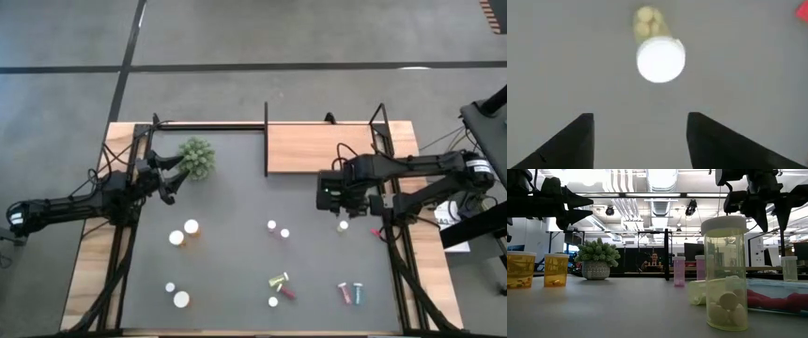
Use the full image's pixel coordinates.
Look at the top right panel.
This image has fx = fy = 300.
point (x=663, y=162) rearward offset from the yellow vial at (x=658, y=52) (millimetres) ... 136
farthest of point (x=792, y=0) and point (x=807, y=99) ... point (x=807, y=99)
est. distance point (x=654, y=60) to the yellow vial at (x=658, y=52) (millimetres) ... 5
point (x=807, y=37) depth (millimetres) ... 235
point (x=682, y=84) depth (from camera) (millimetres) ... 245
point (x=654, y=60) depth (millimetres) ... 161
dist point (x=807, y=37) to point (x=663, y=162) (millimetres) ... 164
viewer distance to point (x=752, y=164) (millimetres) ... 70
